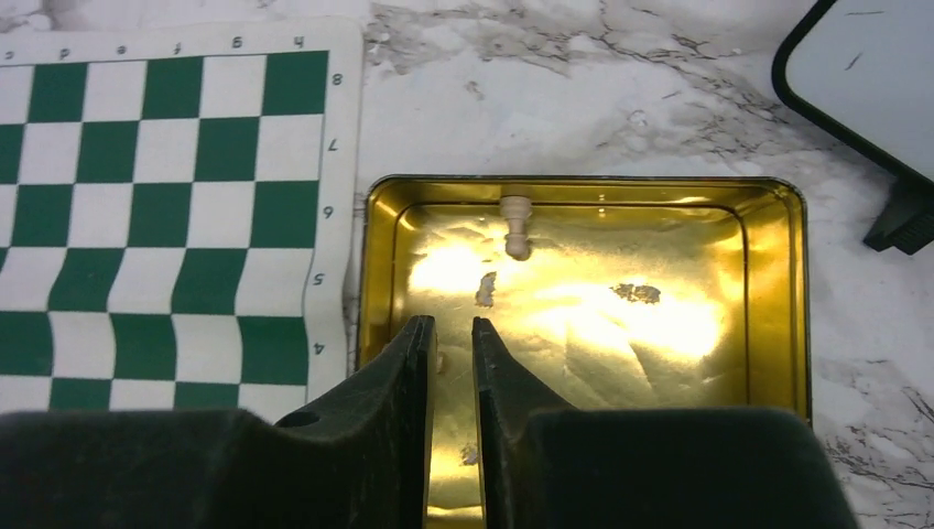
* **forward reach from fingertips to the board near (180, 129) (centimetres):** 15.1
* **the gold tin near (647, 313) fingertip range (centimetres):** 11.9
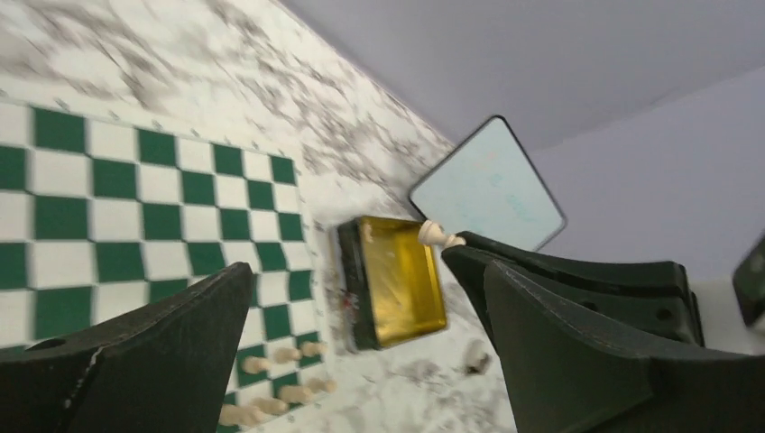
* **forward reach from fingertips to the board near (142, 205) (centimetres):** 15.6
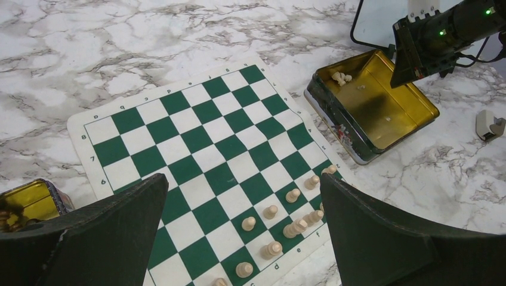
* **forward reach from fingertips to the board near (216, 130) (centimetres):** 19.4
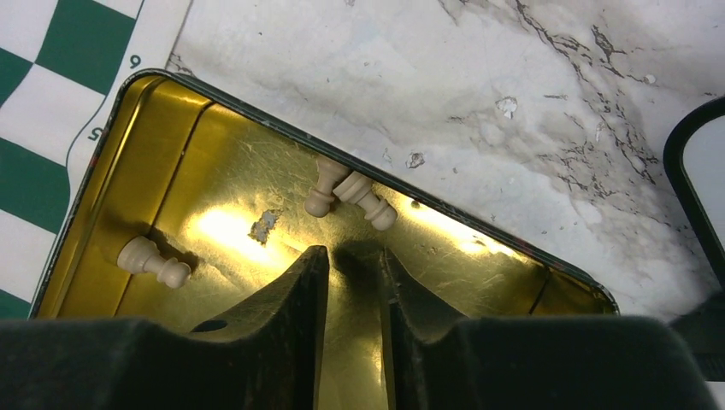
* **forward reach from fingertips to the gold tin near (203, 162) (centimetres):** 4.0
